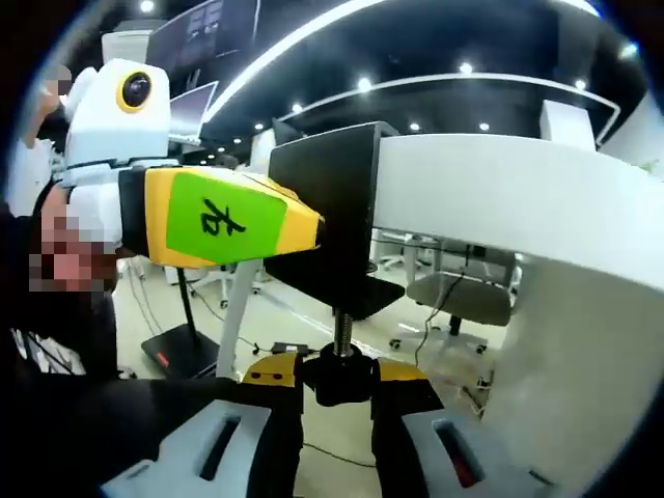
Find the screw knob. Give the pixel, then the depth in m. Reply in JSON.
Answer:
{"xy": [339, 370], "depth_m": 0.091}

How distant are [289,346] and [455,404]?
0.85m

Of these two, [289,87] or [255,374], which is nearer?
[255,374]

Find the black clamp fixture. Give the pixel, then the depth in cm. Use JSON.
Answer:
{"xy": [337, 196], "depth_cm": 6.0}

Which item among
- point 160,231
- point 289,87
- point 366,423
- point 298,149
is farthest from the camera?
point 289,87

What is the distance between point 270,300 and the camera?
1.63 m

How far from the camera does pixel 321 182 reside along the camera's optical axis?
0.206ft

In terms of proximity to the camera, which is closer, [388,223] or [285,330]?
[388,223]

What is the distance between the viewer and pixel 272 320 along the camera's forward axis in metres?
1.34

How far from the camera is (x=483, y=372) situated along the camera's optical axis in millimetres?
824

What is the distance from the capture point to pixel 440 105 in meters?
2.86

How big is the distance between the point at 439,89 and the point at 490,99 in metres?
0.86

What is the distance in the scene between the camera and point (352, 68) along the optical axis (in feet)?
7.93

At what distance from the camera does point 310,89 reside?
3.04 m

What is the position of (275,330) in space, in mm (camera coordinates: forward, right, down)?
(1215, -399, 488)

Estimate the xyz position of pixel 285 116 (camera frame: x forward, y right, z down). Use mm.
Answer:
(4002, -1209, -2871)

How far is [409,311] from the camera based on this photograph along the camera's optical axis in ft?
5.31

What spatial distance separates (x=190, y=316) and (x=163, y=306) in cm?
73.1

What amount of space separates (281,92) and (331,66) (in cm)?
117.4
